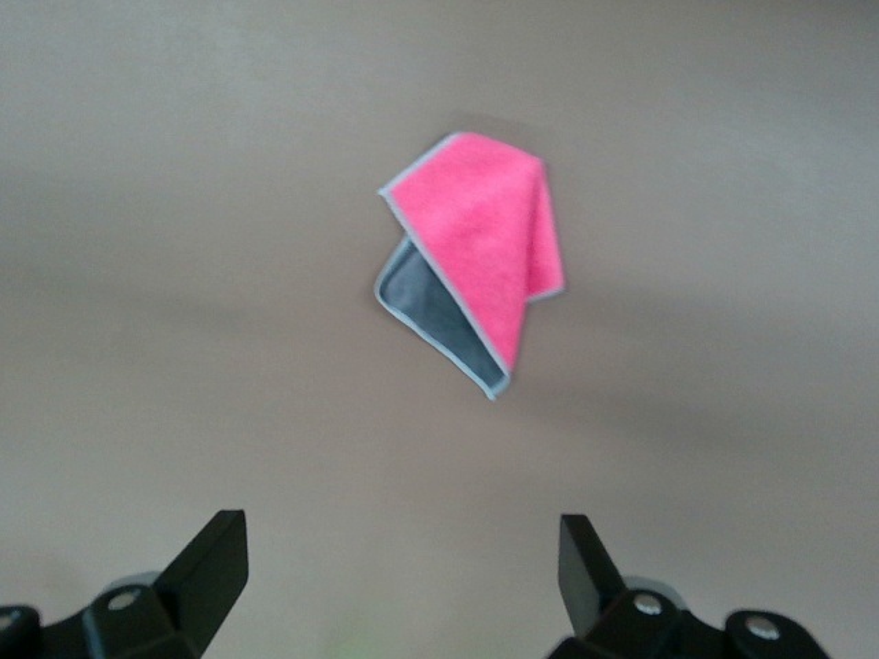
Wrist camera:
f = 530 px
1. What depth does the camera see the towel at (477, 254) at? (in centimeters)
45.8
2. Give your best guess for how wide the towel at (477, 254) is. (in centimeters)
16.1
